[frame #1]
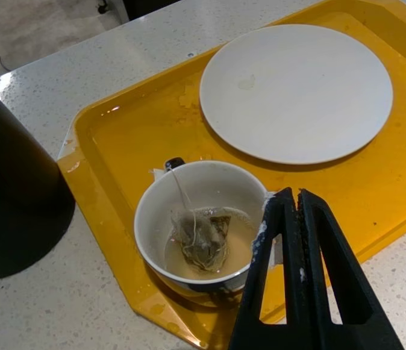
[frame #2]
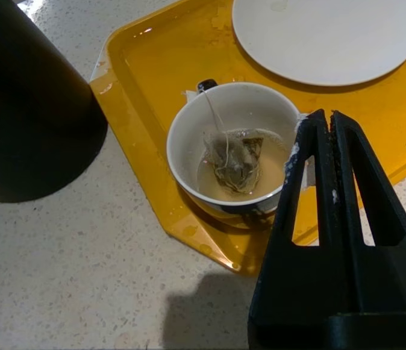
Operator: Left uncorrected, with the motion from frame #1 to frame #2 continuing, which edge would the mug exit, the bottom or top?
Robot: Top
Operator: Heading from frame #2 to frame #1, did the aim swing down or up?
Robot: Up
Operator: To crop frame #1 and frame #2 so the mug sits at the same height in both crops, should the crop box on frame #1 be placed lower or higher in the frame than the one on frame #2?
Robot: Lower
